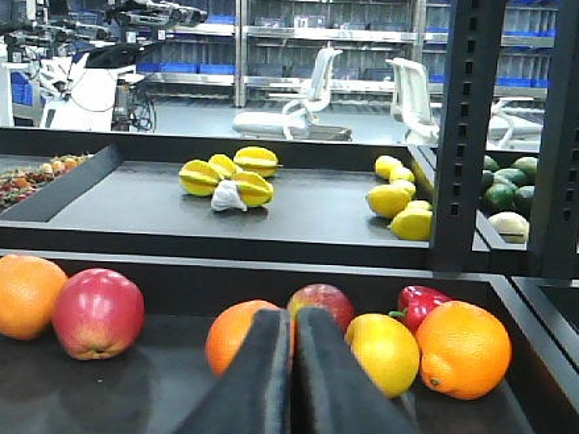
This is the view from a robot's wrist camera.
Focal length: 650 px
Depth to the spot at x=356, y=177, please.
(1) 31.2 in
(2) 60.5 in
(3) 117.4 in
(2) 60.5 in
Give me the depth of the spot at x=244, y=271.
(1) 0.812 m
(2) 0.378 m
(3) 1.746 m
(1) 0.812 m
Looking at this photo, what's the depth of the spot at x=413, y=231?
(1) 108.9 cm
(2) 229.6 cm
(1) 108.9 cm
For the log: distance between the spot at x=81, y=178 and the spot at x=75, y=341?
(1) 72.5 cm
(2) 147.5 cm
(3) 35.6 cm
(1) 72.5 cm
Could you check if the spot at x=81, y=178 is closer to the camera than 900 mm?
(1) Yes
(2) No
(2) No
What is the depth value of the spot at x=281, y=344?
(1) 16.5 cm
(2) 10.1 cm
(2) 10.1 cm
